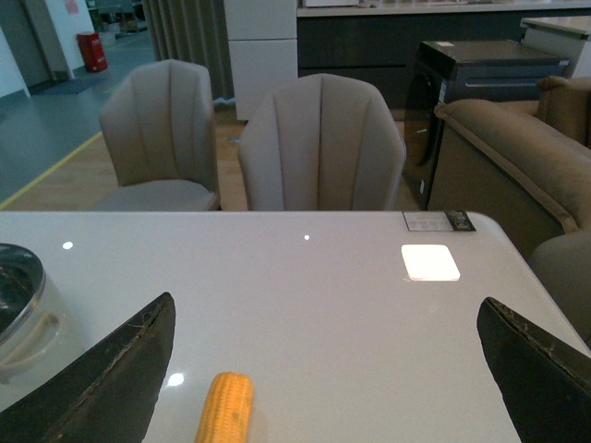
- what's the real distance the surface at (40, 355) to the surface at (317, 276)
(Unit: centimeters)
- about 40.9 centimeters
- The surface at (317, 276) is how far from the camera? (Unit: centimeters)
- about 64.8 centimeters
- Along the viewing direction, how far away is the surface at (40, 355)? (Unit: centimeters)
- about 37.5 centimeters
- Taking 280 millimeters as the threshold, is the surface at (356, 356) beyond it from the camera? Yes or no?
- yes
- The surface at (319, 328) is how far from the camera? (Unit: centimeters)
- about 54.7 centimeters
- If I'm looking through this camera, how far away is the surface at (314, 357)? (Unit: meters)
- about 0.499 meters
